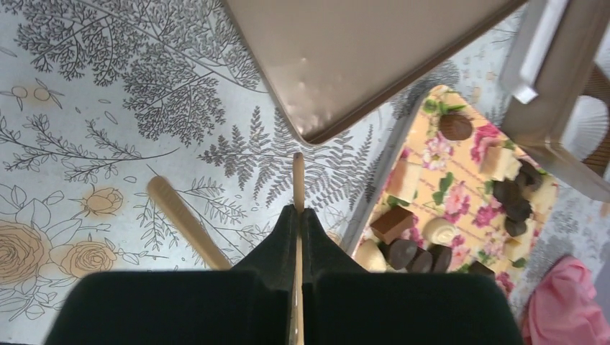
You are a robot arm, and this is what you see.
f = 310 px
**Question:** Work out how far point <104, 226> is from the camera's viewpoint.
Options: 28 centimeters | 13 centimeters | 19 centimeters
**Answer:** 19 centimeters

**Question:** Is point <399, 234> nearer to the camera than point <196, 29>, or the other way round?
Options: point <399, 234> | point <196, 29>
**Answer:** point <196, 29>

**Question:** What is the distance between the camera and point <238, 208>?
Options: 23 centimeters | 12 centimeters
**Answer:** 23 centimeters

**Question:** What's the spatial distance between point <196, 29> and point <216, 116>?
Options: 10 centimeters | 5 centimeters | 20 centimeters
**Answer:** 5 centimeters

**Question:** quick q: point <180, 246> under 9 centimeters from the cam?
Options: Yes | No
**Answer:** No

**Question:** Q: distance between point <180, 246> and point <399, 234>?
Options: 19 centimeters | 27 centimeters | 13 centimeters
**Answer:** 19 centimeters

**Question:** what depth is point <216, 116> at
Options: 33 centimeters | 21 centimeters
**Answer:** 21 centimeters

